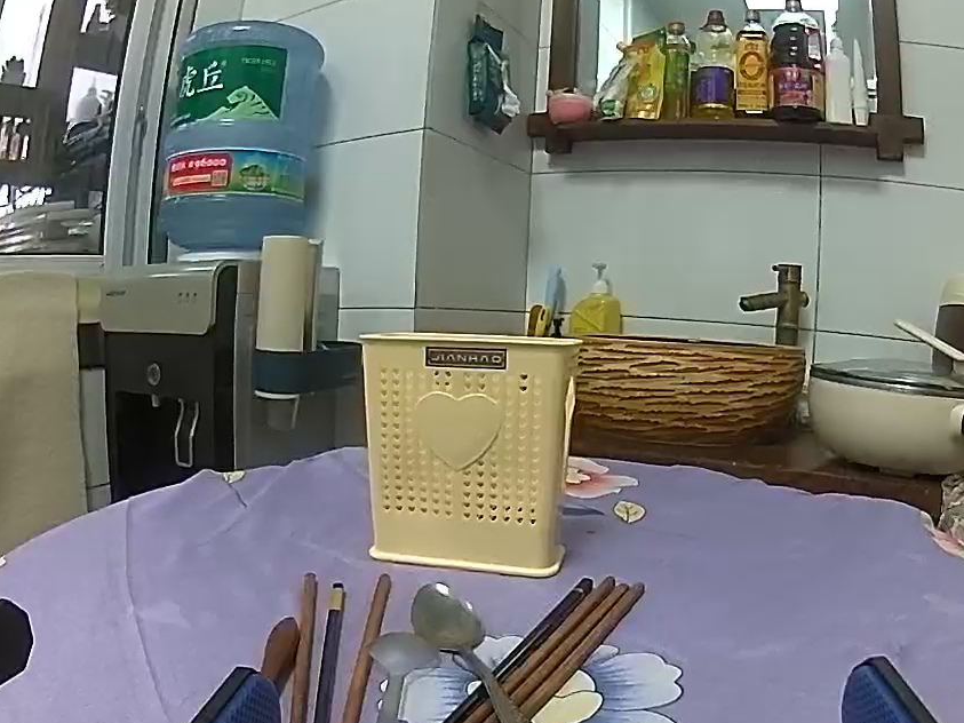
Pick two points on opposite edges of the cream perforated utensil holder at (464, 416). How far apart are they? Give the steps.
Real size ≈ 13.2 cm
Edges: (369, 449), (565, 458)
Size in the image = √((565 - 369)² + (458 - 449)²) = 196 px
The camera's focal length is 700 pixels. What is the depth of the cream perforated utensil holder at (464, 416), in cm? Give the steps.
Distance from the camera = focal length · real size / size in the image = 700 · 13.2 / 196 = 47.1 cm
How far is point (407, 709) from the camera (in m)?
0.29
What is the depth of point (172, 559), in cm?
43.6
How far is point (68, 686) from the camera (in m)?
0.26
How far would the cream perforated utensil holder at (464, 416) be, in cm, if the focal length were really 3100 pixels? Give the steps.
Distance from the camera = focal length · real size / size in the image = 3100 · 13.2 / 196 = 208.8 cm
